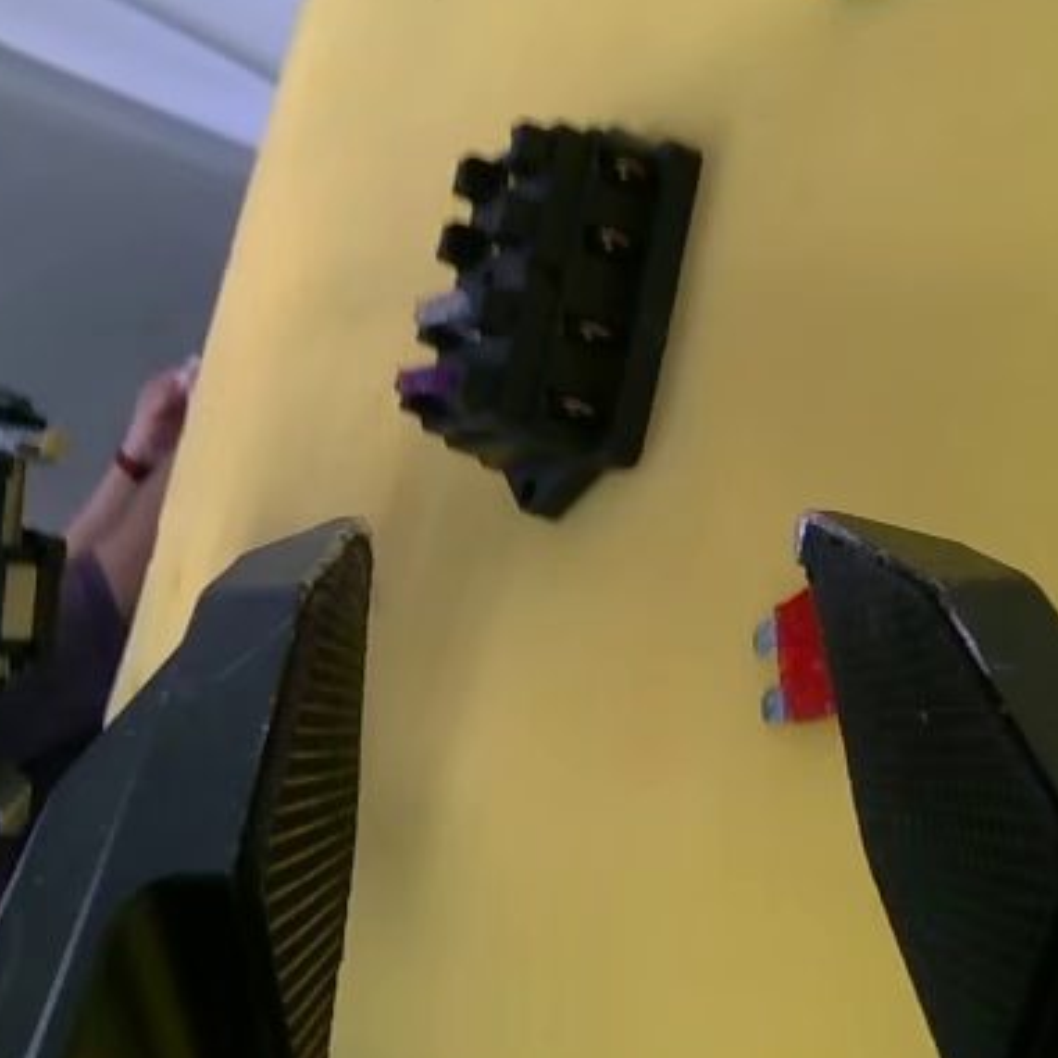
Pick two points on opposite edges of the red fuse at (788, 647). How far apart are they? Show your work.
Physical span ≈ 1.6 cm
Endpoints: (782, 604), (799, 722)
Apparent span = √((799 - 782)² + (722 - 604)²) = 119 px
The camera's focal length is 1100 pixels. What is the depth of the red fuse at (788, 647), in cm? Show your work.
Distance = focal length × physical span / apparent span = 1100 × 1.6 / 119 = 14.8 cm
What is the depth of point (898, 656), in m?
0.079
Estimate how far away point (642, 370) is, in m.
0.199
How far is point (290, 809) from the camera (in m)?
0.065
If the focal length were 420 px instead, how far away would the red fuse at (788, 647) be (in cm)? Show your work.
Distance = focal length × physical span / apparent span = 420 × 1.6 / 119 = 5.6 cm
